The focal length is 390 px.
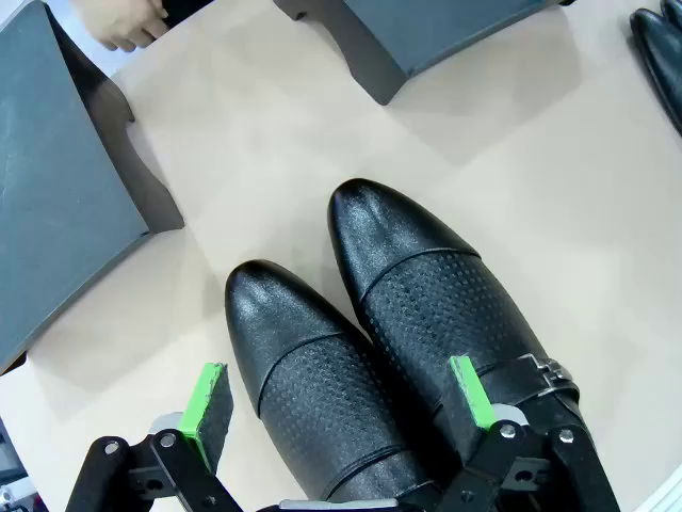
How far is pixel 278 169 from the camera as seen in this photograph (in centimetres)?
27.2

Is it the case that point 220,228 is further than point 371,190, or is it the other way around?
point 220,228

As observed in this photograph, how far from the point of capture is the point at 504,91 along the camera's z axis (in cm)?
26.4

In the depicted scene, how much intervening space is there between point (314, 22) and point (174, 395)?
1.054 feet

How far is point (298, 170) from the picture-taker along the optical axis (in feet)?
0.89

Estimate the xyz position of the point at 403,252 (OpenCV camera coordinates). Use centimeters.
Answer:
(3.5, -0.5, 21.1)

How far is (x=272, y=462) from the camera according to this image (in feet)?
0.80

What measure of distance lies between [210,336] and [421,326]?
0.497 ft

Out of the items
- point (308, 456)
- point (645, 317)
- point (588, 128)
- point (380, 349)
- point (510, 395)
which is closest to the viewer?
point (510, 395)

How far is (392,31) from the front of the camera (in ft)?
0.67

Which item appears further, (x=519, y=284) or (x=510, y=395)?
(x=519, y=284)

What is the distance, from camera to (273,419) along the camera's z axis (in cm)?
20.7

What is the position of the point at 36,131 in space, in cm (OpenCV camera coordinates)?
(-21.4, -9.2, 20.1)

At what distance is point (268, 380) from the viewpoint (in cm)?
21.1

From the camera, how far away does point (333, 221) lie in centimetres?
23.1

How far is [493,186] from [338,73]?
0.15m

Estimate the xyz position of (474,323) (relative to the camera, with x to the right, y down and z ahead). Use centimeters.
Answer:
(6.8, 3.1, 18.6)

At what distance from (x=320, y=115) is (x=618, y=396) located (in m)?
0.31

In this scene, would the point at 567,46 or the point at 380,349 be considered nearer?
the point at 380,349

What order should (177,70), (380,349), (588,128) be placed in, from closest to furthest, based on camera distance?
(380,349)
(588,128)
(177,70)

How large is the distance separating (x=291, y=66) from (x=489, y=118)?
161 mm

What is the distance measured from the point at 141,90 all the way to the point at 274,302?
9.57 inches

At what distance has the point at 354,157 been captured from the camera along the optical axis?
0.27 meters
